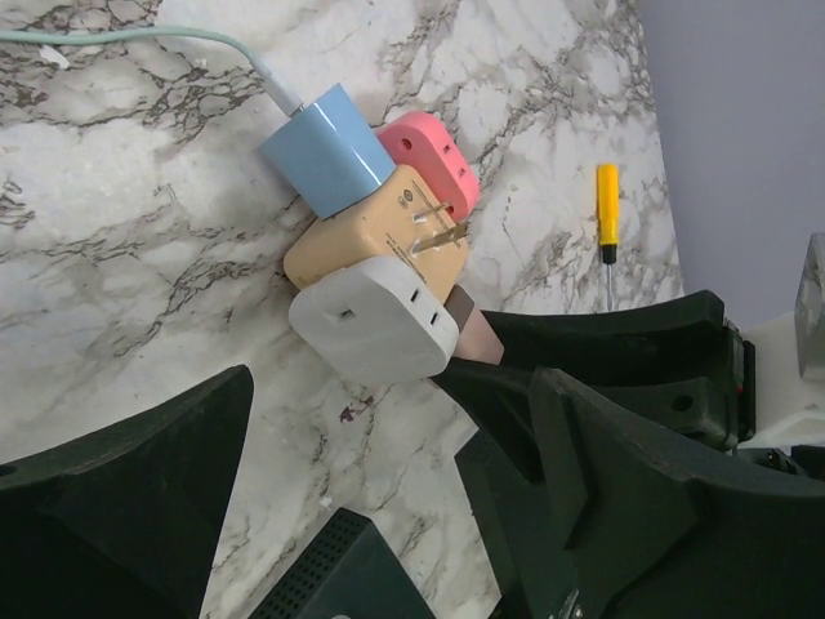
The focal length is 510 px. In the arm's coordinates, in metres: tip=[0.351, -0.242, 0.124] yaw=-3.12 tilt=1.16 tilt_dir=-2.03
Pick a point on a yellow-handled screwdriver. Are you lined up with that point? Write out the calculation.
Yellow-handled screwdriver: pixel (606, 194)
Where the gripper would land if it went straight down: (223, 371)
Error right in the image ≈ 0.382 m
Error up in the image ≈ 0.168 m
Image right, in the arm's axes = (cos(yaw), sin(yaw)) = (cos(-3.12), sin(-3.12)) = (-1.000, -0.022)
Image up, in the arm's axes = (-sin(yaw), cos(yaw)) = (0.022, -1.000)
Move = error right × image right + error up × image up = 0.382 × (-1.000, -0.022) + 0.168 × (0.022, -1.000) = (-0.378, -0.176) m
Target = tip + move = (0.351, -0.242) + (-0.378, -0.176) = (-0.027, -0.418) m
Length of the move = √((-0.378)² + (-0.176)²) = 0.417 m
Lined up (within 0.02 m)? 0.417 ≥ 0.02, so no
